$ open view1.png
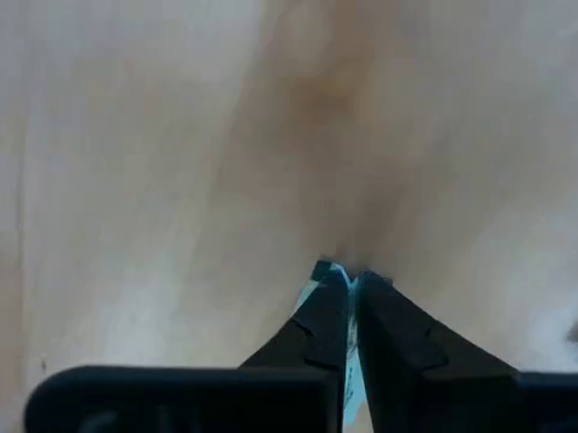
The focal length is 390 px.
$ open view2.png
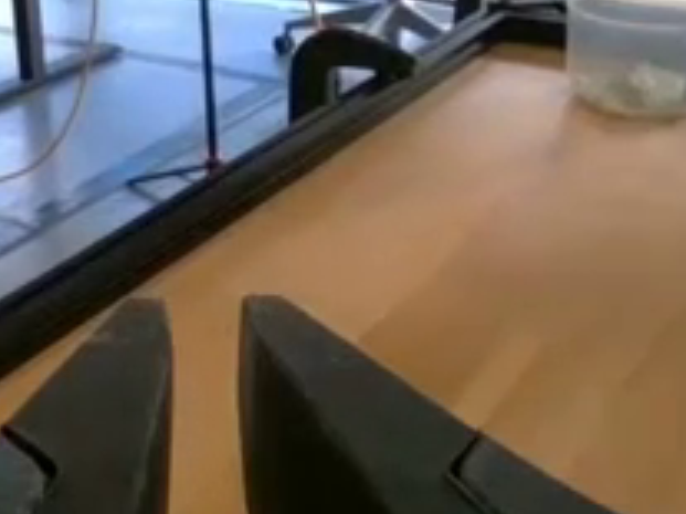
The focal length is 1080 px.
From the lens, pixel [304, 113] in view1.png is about 3.5 inches away.
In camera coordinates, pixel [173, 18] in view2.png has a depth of 144.3 inches.
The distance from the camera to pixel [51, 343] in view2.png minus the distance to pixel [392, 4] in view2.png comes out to -110.5 inches.
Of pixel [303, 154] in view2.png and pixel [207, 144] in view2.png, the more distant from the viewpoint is pixel [207, 144] in view2.png.
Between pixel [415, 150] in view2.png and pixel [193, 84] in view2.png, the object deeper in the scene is pixel [193, 84] in view2.png.
